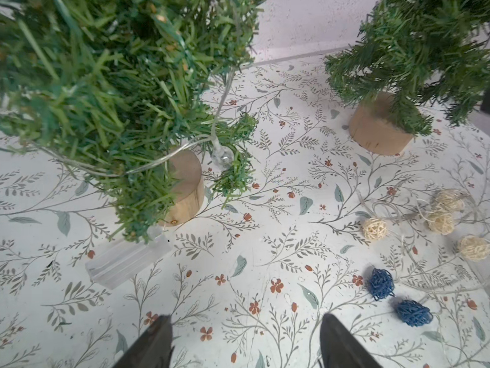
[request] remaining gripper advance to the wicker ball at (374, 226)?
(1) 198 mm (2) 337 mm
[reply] (1)
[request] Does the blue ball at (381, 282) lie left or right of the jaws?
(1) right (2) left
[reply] (1)
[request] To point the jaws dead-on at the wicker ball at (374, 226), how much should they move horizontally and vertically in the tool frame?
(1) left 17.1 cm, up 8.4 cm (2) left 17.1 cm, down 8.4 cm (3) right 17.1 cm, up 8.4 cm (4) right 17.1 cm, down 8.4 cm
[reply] (4)
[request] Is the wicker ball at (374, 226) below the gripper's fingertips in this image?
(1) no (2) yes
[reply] (1)
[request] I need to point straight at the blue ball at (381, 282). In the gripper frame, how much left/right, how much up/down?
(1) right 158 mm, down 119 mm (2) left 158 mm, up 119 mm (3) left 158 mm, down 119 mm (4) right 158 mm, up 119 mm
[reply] (1)
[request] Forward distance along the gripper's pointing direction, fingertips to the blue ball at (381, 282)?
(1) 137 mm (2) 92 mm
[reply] (1)
